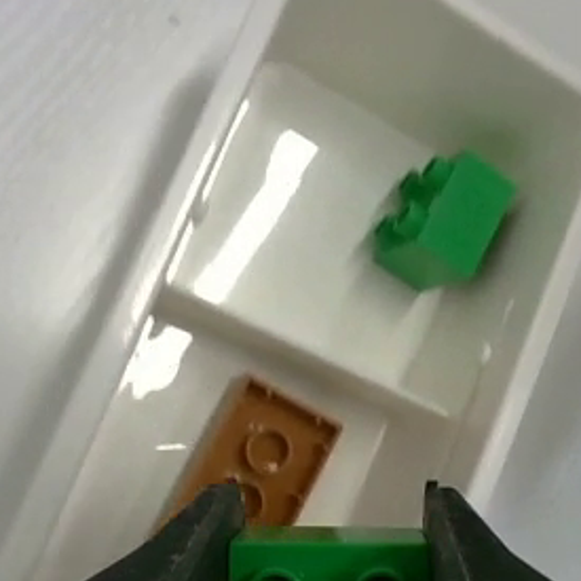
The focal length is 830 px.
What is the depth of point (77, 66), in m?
0.22
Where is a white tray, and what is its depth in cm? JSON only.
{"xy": [366, 70], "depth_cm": 22.9}
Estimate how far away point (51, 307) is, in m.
0.22
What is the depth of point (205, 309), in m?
0.23
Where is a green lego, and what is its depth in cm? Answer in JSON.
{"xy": [432, 241], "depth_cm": 22.4}
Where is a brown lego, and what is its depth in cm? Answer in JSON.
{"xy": [267, 442], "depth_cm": 23.1}
